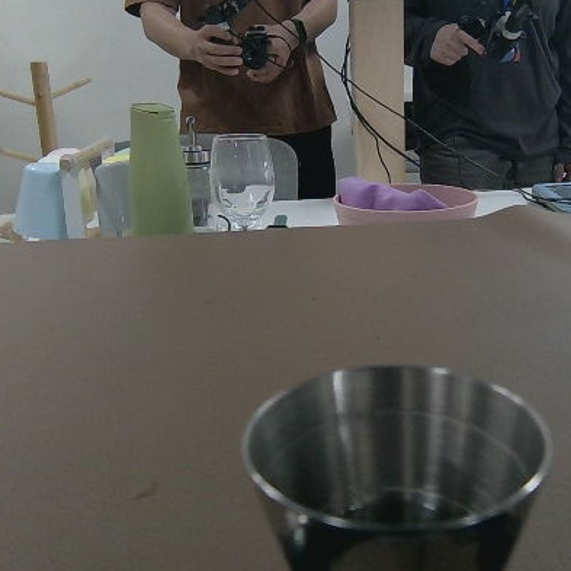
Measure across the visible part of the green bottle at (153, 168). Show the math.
Real size: about 5.9 cm
Opposite edges: (129, 169), (185, 168)
Size in the image = sqrt((185 - 129)^2 + (169 - 168)^2) = 56 px
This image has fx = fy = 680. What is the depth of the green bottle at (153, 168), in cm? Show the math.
Depth = focal length * real size / size in the image = 680 * 5.9 / 56 = 71.6 cm
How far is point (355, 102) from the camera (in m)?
1.31
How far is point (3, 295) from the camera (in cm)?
53.2
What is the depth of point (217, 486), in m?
0.29
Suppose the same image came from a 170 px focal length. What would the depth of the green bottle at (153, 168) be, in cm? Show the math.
Depth = focal length * real size / size in the image = 170 * 5.9 / 56 = 17.9 cm
